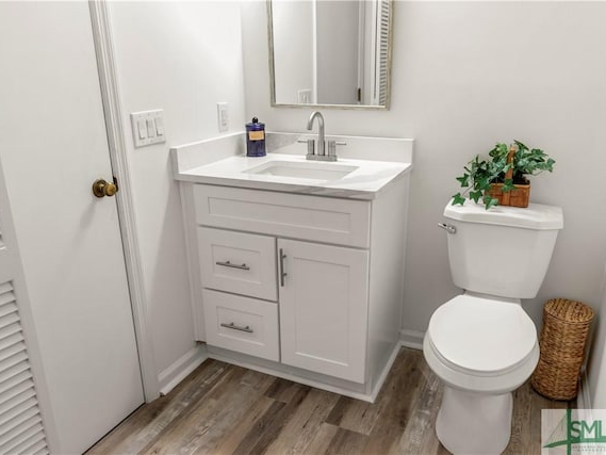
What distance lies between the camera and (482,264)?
1.85 metres

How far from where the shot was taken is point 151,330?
195cm

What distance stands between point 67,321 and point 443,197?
1.50 meters

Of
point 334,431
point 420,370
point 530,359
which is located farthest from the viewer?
point 420,370

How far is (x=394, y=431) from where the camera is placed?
183cm

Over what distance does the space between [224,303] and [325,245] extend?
0.57 metres

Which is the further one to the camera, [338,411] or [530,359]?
[338,411]

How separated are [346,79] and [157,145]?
2.80ft

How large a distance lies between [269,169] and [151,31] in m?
0.74

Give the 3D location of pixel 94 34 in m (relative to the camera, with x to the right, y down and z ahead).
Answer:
(-0.65, -0.60, 1.55)

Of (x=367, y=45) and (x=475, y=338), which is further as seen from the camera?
(x=367, y=45)

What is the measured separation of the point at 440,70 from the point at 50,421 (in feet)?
6.14

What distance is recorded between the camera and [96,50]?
1.57m

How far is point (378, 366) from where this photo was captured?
206 centimetres

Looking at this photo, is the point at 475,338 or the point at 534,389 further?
the point at 534,389

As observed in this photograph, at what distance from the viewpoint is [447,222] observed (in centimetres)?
188

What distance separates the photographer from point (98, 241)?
5.48 feet

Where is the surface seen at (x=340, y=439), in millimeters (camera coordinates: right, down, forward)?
(136, 770, 1795)

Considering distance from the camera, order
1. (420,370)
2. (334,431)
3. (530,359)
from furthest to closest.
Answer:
(420,370) > (334,431) > (530,359)

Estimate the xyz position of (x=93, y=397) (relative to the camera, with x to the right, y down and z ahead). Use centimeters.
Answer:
(-73, 59, 173)

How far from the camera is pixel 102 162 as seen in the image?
5.40 ft

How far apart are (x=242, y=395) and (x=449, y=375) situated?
90 cm

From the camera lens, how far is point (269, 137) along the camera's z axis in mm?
2360
